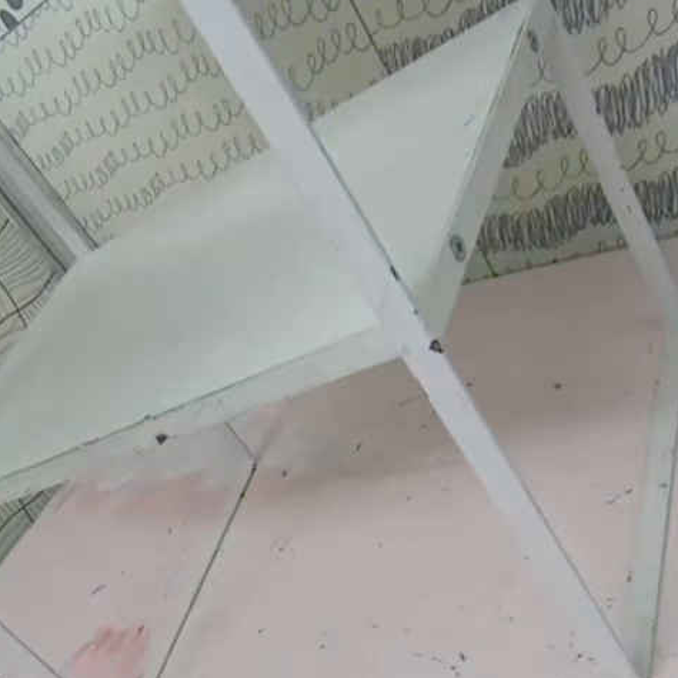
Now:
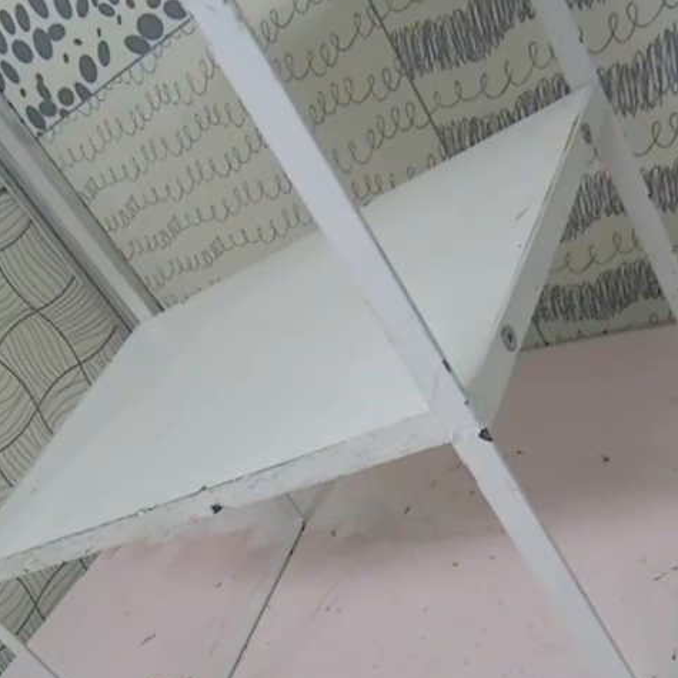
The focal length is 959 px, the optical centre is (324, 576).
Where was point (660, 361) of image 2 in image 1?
[609, 287]
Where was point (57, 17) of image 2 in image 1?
out of view
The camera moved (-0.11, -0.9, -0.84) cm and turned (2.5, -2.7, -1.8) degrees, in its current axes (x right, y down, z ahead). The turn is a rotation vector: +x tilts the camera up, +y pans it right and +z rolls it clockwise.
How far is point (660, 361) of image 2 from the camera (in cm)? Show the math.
Match in image 1: (609, 287)
Lens distortion: small, but non-square pixels can throw off triangulation
Estimated depth: about 52.9 cm
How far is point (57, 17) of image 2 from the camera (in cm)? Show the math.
Match in image 1: out of view, so can't triangulate
Estimated depth: about 69.6 cm
